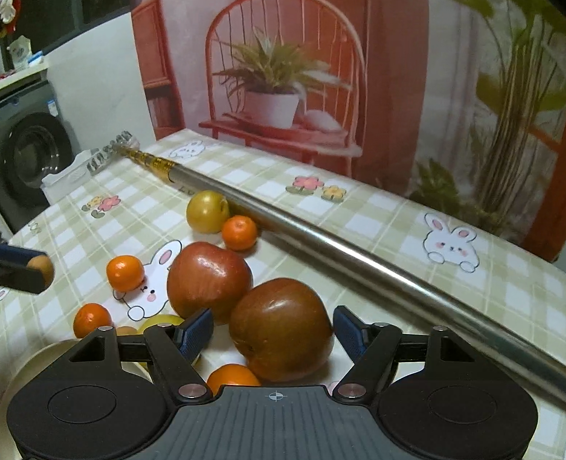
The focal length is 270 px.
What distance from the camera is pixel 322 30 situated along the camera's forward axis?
411mm

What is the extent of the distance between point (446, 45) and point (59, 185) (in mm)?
1383

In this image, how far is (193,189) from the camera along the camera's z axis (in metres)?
0.344

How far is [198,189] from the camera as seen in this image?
335mm

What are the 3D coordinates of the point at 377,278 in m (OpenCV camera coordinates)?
(0.077, 0.039, 0.209)

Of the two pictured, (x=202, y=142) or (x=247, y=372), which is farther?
(x=202, y=142)

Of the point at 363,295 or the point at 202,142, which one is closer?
the point at 363,295

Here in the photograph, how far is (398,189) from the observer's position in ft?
1.760

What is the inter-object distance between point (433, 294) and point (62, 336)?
34.1 centimetres

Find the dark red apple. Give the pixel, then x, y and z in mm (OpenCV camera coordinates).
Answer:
(282, 329), at (0, 55, 143)

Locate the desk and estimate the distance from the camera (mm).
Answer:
[394,226], 293 mm

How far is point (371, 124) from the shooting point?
491 mm

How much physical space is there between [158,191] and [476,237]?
441 millimetres

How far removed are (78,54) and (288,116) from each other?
1.268 metres

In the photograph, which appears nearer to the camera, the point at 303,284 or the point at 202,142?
the point at 303,284

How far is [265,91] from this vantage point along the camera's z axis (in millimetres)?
564

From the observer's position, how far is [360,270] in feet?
0.715

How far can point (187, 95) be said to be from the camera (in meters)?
0.685

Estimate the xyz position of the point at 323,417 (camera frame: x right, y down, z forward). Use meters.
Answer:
(0.009, 0.037, 0.045)
